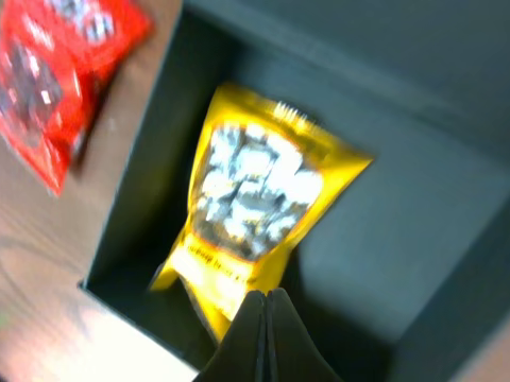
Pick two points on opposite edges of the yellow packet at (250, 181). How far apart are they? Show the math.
Real span ~ 13.0 cm
Edges: (180, 275), (302, 114)
Apparent span = sqrt((302 - 180)**2 + (275 - 114)**2) = 202 px
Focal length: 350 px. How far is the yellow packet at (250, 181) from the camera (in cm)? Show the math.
Distance = focal length * real span / apparent span = 350 * 13.0 / 202 = 22.5 cm
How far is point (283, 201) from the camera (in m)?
0.213
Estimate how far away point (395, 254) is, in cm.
22.9
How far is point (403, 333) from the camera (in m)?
0.238
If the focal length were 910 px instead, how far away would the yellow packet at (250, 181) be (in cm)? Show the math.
Distance = focal length * real span / apparent span = 910 * 13.0 / 202 = 58.6 cm
